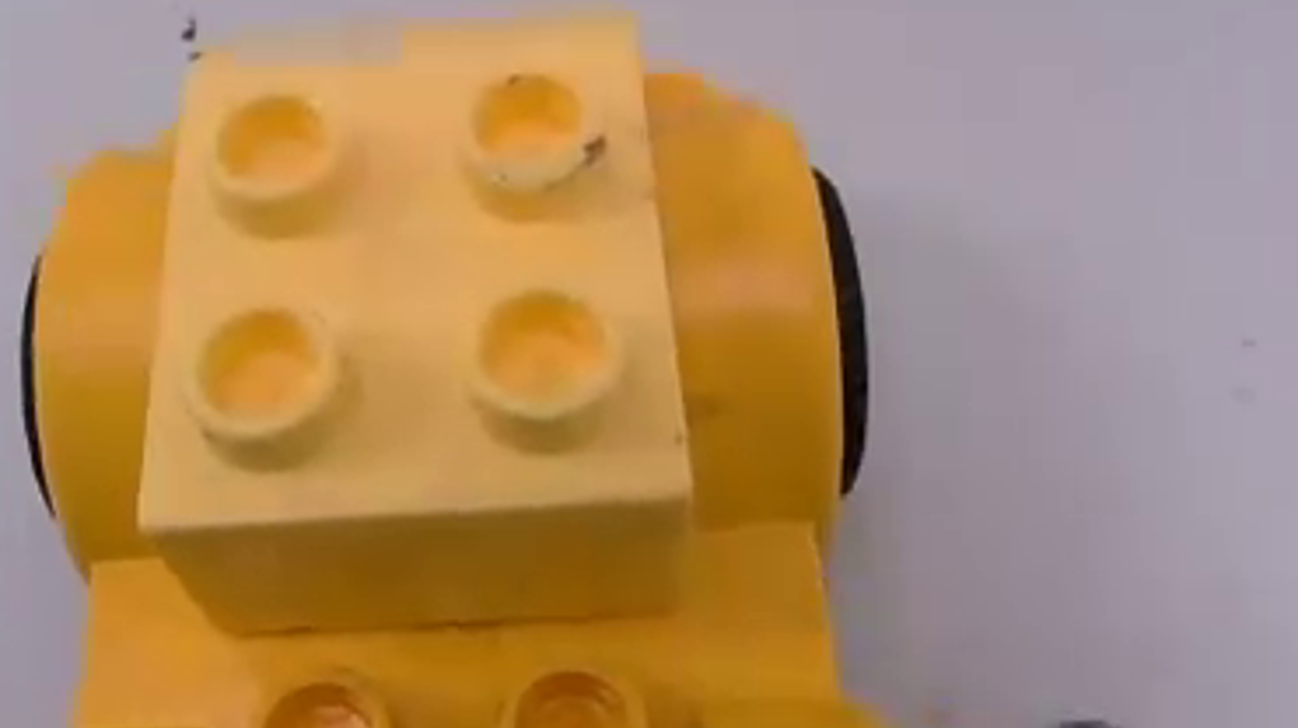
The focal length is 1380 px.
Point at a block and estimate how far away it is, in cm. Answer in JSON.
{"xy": [414, 397], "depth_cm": 7.9}
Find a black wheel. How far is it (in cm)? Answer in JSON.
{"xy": [851, 351], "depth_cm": 9.7}
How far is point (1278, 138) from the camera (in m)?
0.131
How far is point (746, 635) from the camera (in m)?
0.087
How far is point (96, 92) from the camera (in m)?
0.148
